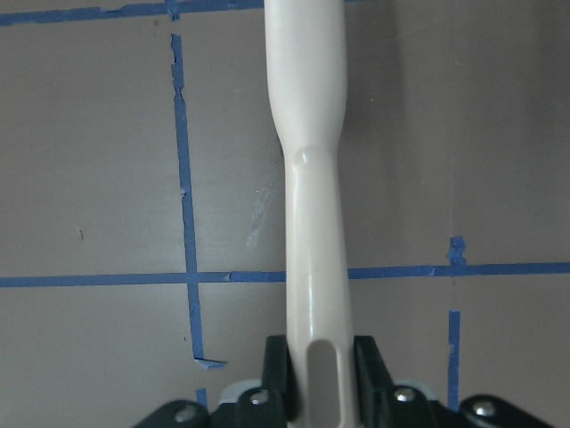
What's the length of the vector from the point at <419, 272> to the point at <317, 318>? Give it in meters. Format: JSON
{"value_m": 0.25}
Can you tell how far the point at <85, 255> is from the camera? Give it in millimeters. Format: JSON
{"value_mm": 388}
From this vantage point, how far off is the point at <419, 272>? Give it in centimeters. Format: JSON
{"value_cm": 37}
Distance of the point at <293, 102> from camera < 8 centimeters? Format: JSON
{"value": false}
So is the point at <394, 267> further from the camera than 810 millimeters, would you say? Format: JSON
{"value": false}
